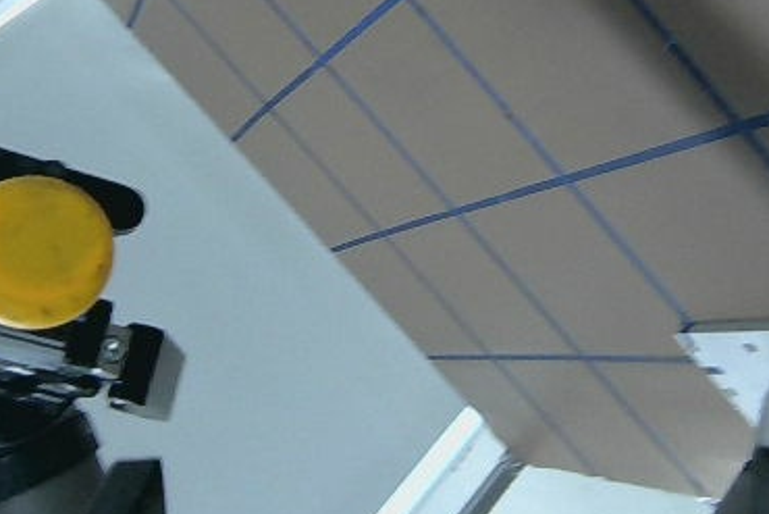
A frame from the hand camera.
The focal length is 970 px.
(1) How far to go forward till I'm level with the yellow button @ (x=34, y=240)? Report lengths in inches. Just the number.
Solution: 3.2
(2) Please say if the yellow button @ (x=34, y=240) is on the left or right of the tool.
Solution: left
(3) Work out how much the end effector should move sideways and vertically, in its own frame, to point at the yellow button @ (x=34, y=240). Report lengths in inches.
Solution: left: 3.9, up: 0.8
